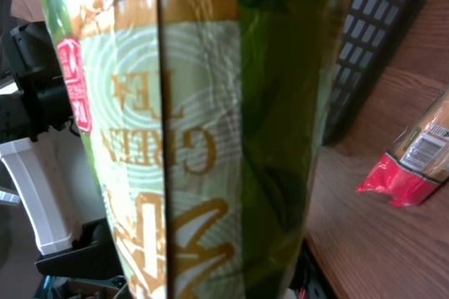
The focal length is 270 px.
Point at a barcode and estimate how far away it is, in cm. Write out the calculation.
Pixel: (427, 146)
Edge pixels: (410, 167), (434, 138)
Apparent size = sqrt((434 - 410)^2 + (167 - 138)^2) = 38 px
Physical size ≈ 4.3 cm
Distance = focal length * physical size / apparent size = 270 * 4.3 / 38 = 30.6 cm
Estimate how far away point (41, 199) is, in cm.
39.5
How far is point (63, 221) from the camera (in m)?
0.41
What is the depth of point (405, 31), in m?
0.46
